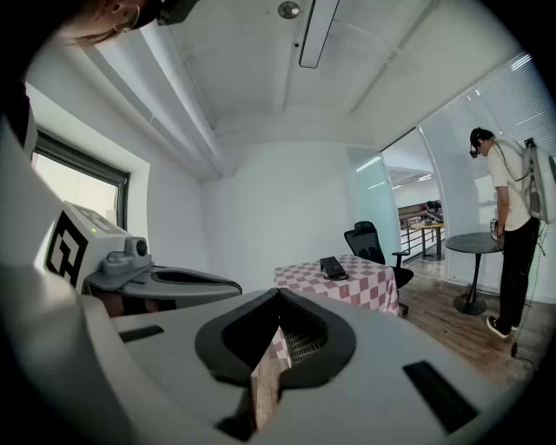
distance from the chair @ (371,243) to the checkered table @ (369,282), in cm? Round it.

107

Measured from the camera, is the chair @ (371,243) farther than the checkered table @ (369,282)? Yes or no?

yes

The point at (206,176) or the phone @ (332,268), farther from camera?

point at (206,176)

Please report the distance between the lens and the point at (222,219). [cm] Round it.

174

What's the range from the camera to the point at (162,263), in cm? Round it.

86

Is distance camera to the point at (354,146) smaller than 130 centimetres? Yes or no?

no

